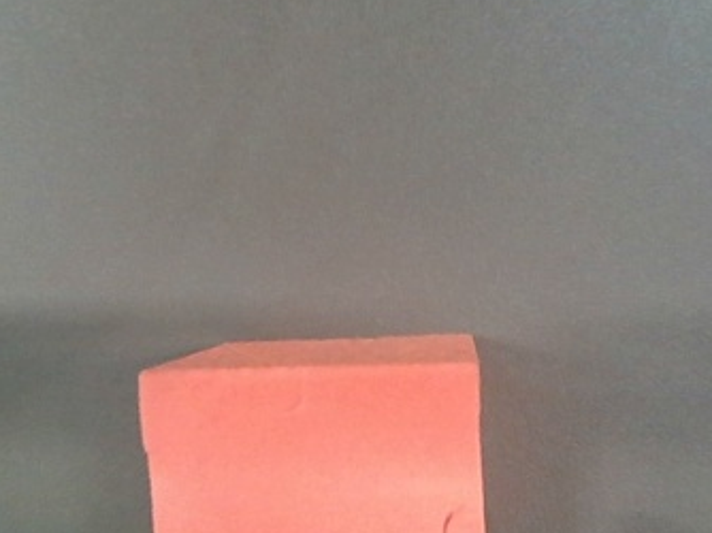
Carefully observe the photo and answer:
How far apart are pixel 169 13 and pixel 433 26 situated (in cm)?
6.1

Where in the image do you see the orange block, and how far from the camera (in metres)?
(314, 531), 0.140 metres

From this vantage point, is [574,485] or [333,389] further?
[574,485]

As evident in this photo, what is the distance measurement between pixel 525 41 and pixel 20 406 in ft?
0.50

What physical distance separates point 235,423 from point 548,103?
0.10m

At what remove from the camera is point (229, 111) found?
193mm

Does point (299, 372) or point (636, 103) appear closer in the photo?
point (299, 372)

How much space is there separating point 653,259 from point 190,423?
11.0 centimetres

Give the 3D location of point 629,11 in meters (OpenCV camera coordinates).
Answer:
(0.060, -0.056, 0.179)

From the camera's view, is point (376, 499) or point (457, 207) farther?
point (457, 207)

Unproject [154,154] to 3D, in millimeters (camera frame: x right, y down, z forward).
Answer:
(-48, -26, 197)

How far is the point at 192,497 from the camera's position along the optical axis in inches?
5.61

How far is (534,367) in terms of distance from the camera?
19.3cm

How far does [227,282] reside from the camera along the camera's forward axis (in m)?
0.20

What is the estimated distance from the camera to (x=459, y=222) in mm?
190

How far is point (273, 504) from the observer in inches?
5.53

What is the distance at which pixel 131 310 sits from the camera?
0.20 m

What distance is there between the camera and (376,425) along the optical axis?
0.14 meters
